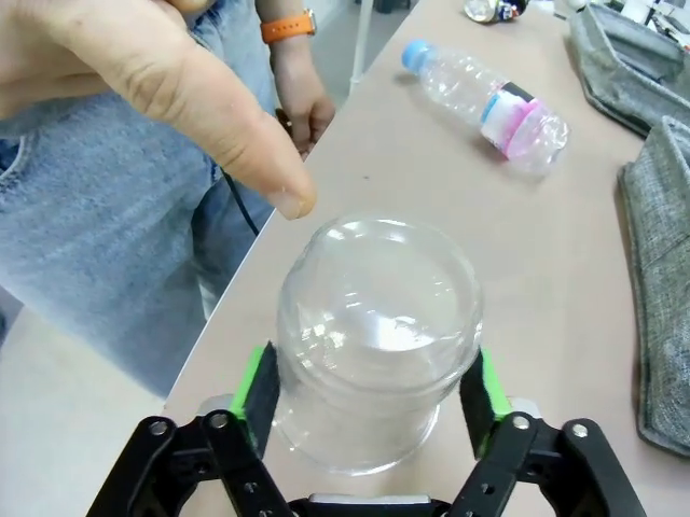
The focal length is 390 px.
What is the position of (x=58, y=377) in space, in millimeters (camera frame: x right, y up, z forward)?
(-889, -348, 922)

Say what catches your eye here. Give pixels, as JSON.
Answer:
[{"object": "clear plastic cup", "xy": [377, 334]}, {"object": "clear bottle", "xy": [497, 100]}]

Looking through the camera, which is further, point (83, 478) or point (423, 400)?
point (83, 478)

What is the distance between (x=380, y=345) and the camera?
0.111 m

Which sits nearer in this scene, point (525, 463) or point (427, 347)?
point (525, 463)

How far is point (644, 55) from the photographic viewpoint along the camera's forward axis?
46.9 centimetres

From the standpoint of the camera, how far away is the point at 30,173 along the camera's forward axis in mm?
158

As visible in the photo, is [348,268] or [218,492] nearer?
[348,268]

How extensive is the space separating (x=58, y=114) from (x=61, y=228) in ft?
0.253

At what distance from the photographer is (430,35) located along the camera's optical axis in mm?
420

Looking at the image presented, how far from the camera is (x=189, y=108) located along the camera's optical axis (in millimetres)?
87

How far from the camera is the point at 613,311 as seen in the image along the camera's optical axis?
232 mm

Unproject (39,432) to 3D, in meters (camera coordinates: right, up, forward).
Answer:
(-0.911, -0.495, 0.803)

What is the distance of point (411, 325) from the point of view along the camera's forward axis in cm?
11.3

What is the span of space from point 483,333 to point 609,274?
12.5cm

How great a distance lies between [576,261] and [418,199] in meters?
0.125

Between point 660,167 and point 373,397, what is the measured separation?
0.303m

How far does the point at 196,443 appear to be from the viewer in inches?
3.51
